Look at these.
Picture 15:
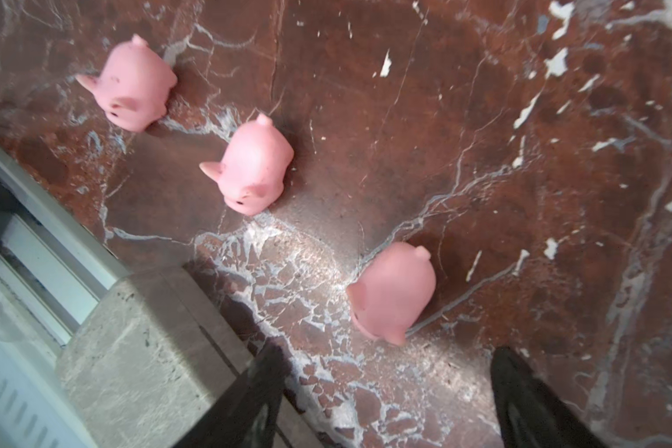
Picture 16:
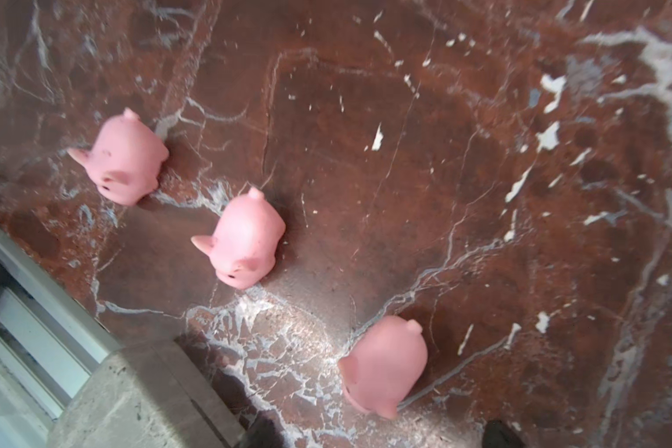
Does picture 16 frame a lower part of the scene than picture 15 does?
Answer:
no
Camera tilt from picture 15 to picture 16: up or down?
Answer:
up
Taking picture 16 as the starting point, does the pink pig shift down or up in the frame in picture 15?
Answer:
up
